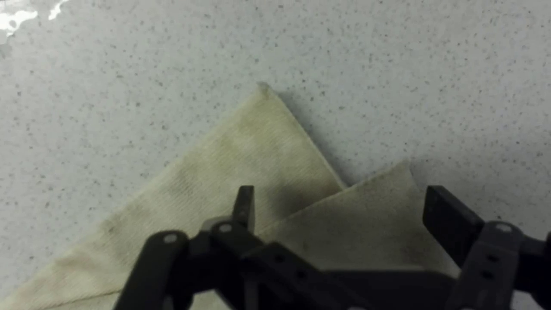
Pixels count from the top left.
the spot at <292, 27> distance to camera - 16.9 cm
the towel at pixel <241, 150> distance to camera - 17.8 cm
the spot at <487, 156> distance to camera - 18.7 cm
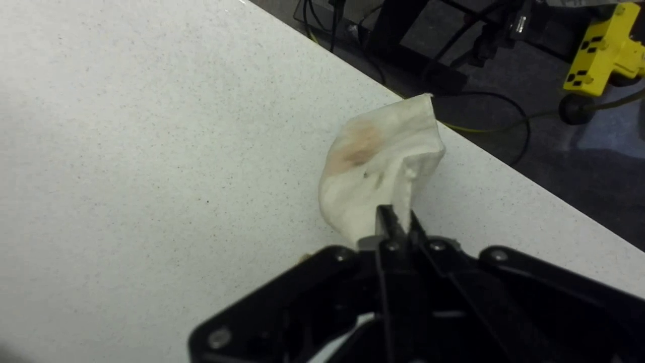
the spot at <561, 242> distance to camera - 47.8 cm
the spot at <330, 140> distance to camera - 47.3 cm
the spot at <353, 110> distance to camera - 46.6 cm
